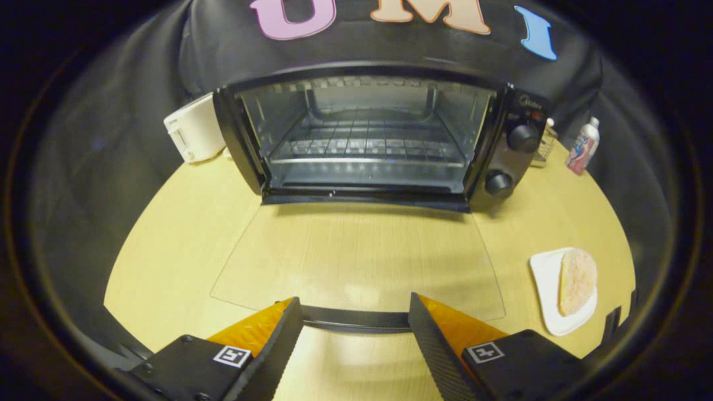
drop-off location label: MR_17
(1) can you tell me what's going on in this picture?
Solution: a gripper with two orange and black fingers faces an open toaster oven on a light wooden table, with a plate of something bread-like off to the right.
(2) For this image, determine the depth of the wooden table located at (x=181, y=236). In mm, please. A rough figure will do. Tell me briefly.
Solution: The wooden table located at (x=181, y=236) has a depth from the camera of 277 millimeters.
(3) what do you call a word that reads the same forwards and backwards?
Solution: a palindrome
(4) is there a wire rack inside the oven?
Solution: yes, there's a wire rack inside it.
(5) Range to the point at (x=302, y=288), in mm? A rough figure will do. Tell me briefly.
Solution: In this image, the depth of the point at (x=302, y=288) is roughly 211 millimeters.
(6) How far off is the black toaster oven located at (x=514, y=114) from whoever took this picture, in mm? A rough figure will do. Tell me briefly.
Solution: The black toaster oven located at (x=514, y=114) appears at a camera distance of 148 millimeters.
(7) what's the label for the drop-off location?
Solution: the drop-off location label is MR_17.
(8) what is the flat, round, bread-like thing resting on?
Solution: it's resting on a white plate.
